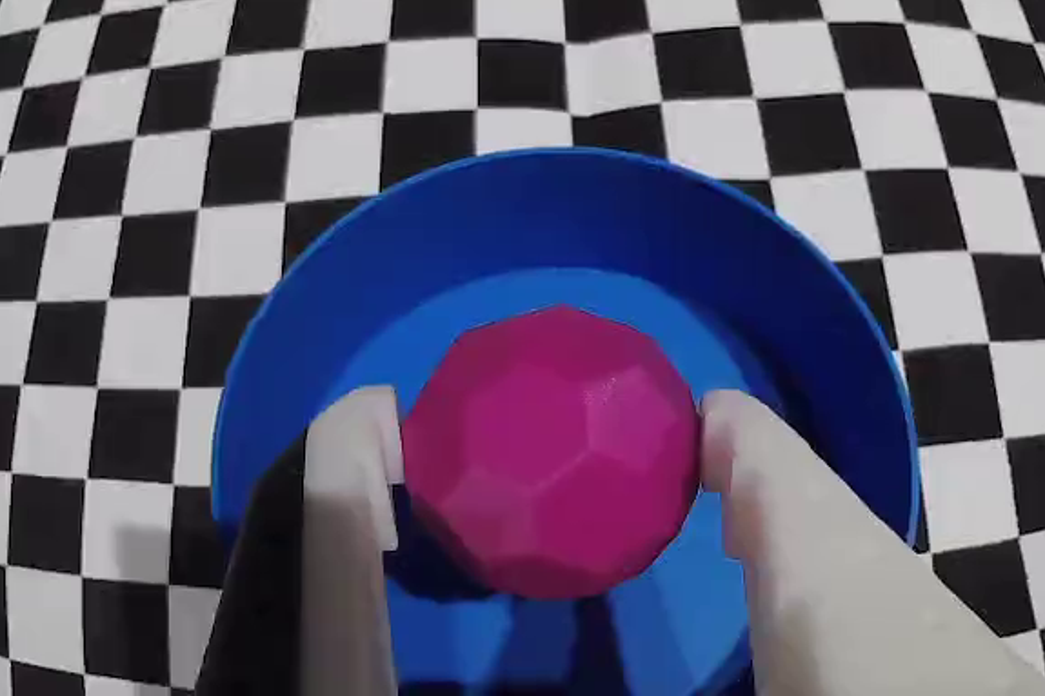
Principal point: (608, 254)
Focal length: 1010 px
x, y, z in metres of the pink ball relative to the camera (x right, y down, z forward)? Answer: (-0.007, 0.023, 0.115)
